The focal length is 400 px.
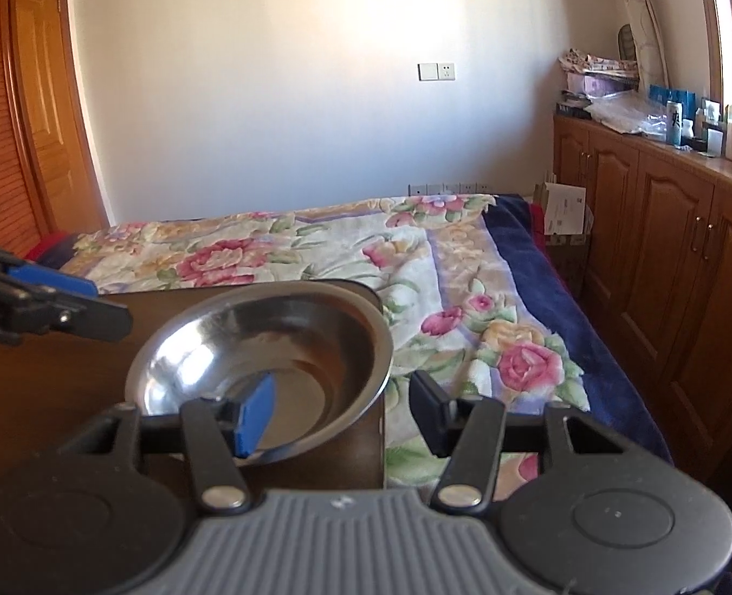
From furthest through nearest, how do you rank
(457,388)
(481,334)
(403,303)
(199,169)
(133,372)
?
(199,169) → (403,303) → (481,334) → (457,388) → (133,372)

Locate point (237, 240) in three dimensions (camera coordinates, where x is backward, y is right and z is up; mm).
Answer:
(-1093, -365, 162)

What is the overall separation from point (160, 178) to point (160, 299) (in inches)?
75.66

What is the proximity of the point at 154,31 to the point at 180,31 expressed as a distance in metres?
0.159

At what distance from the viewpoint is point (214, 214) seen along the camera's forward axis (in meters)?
1.962

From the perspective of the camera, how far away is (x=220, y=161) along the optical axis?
71.57 inches

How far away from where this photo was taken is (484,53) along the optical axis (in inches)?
59.02

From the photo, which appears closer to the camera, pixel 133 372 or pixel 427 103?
pixel 133 372

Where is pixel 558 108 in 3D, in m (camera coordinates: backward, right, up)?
(-1.530, 0.889, 0.851)

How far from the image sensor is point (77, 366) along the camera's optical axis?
231 mm

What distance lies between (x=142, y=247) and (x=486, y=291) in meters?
1.005

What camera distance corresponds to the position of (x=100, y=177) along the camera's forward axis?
1.841 meters

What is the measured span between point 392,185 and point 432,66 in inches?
23.42

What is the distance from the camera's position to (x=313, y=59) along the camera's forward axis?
5.133 ft

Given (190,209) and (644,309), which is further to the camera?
(190,209)

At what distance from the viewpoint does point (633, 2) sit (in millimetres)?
985

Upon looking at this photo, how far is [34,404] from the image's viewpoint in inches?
7.71

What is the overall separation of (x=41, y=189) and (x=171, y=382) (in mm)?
1306

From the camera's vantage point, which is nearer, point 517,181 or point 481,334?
point 481,334

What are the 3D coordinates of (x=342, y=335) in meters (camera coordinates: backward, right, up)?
(-0.166, -0.010, -0.016)

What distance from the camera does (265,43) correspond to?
152.5 centimetres

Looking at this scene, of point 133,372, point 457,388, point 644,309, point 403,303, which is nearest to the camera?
point 133,372

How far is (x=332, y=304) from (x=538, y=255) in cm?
86.2
